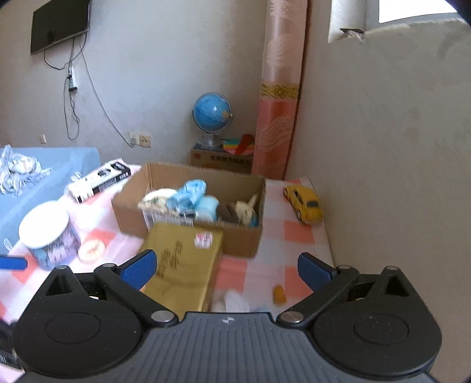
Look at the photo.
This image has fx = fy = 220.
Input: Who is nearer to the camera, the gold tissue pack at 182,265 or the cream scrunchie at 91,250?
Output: The gold tissue pack.
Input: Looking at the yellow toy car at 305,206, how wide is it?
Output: About 5.3 cm.
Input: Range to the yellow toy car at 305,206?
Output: About 38.9 cm.
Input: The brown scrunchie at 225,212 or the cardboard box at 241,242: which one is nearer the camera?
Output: The cardboard box.
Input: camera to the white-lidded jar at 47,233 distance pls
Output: About 23.3 cm.
